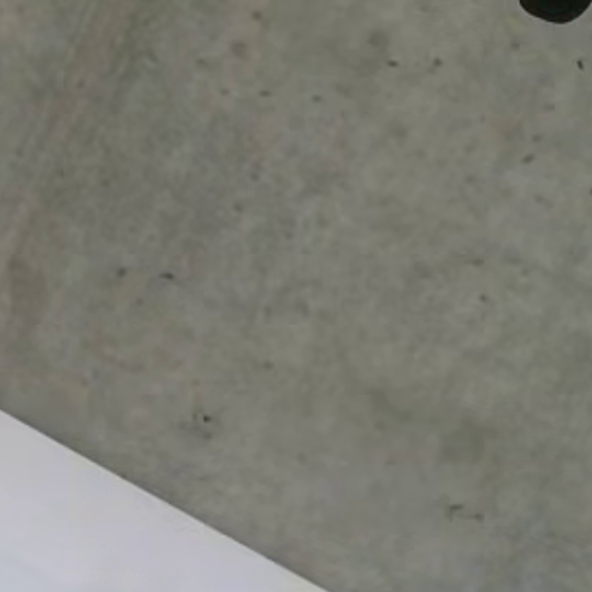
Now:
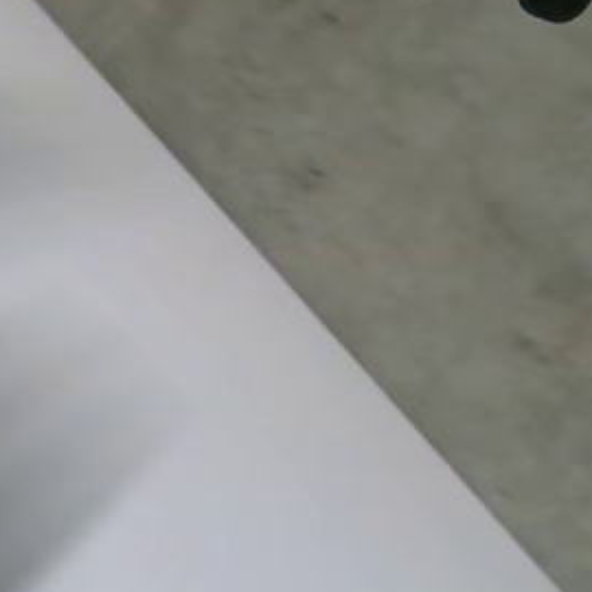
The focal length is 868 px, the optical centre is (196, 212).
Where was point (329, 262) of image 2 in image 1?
[252, 496]
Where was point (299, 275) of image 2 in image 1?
[228, 518]
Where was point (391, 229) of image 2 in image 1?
[295, 445]
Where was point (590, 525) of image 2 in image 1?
out of view
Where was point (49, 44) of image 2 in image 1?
out of view
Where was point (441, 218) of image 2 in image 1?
[335, 419]
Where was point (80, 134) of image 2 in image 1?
out of view
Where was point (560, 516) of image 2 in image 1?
out of view
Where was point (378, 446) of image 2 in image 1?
out of view
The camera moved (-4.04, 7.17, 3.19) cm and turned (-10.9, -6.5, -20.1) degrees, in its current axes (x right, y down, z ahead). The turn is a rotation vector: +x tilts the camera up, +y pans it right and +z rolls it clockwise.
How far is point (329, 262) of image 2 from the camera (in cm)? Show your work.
Match in image 1: (252, 496)
Lens distortion: small
Corrected for the turn = (252, 496) rotated by (10.9, 6.5, 20.1) degrees = (276, 345)
Disparity in y = 345 - 262 = 83 px
Pixels from centre = 345 - 212 = 133 px
Depth = (focal length · move down - pixels from centre · move ahead) / disparity = (868 · 7.17 - 133 · 3.19) / 83 = (6223.56 - 424.27) / 83 = 5799.29 / 83 = 69.9 cm
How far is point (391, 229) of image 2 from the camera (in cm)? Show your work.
Match in image 1: (295, 445)
Lens distortion: small
Corrected for the turn = (295, 445) rotated by (10.9, 6.5, 20.1) degrees = (333, 316)
Disparity in y = 316 - 229 = 87 px
Pixels from centre = 316 - 212 = 104 px
Depth = (focal length · move down - pixels from centre · move ahead) / disparity = (868 · 7.17 - 104 · 3.19) / 87 = (6223.56 - 331.76) / 87 = 5891.8 / 87 = 67.7 cm
